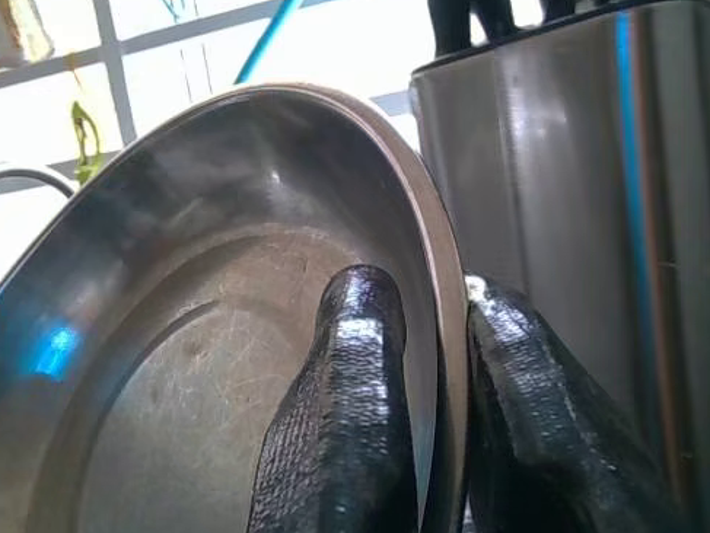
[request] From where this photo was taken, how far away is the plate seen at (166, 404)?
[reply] 0.168 m.
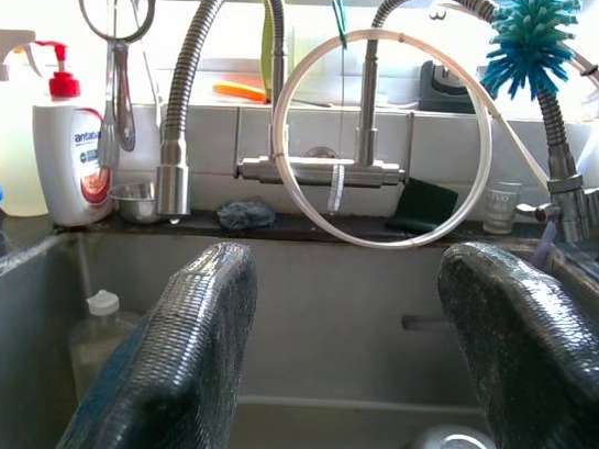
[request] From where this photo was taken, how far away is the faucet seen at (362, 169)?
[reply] 0.469 m.
